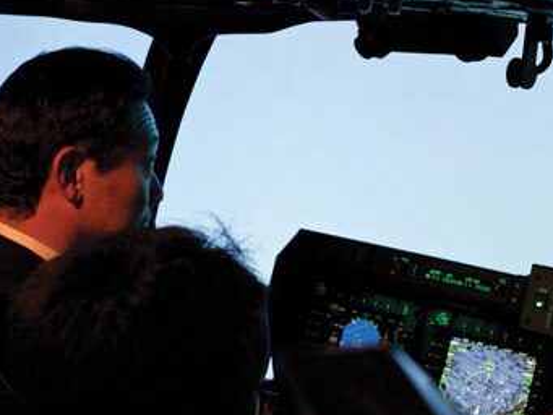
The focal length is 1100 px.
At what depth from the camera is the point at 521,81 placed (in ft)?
6.46

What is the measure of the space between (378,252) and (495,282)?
11.3 inches

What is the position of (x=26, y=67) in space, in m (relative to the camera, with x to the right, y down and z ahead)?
(-0.45, -0.26, 2.02)

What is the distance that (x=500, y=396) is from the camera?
221cm

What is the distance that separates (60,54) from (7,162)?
0.75ft

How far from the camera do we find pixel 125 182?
80.2 inches

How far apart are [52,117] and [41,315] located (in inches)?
32.5

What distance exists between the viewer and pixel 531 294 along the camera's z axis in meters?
2.18

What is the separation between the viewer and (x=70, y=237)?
199 cm

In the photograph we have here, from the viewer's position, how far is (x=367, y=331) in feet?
7.79

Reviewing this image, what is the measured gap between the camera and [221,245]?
1.29 meters

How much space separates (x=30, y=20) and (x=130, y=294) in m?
2.37

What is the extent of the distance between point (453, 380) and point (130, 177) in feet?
2.59

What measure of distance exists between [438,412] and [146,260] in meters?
0.59

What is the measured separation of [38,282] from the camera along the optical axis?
4.17 ft

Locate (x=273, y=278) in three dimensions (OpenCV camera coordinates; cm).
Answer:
(-1, 16, 258)

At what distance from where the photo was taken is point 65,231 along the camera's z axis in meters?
1.99

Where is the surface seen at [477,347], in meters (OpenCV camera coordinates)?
(0.41, 0.29, 2.26)
